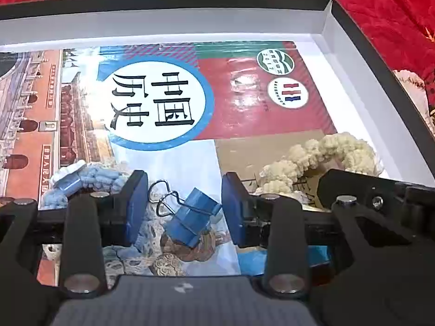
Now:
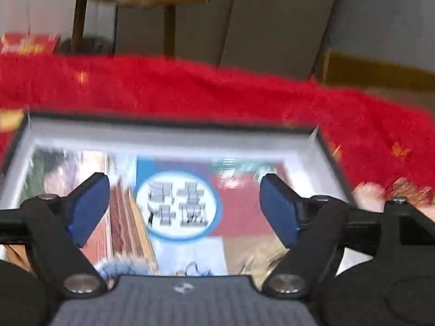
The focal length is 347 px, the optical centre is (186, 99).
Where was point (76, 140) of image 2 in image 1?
[28, 38]
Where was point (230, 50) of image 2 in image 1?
out of view
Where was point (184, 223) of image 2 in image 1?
[160, 123]
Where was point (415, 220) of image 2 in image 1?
on the gripper
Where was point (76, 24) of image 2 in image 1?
out of view
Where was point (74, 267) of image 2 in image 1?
on the gripper
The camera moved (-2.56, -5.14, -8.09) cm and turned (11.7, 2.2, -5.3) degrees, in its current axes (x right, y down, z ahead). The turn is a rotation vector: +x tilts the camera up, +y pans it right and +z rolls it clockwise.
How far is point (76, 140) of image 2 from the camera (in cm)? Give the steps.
In image 1: (28, 38)
Lens distortion: too large to triangulate
Estimated depth ≈ 34.3 cm
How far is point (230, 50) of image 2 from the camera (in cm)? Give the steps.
In image 1: out of view, so can't triangulate
Estimated depth ≈ 151.2 cm
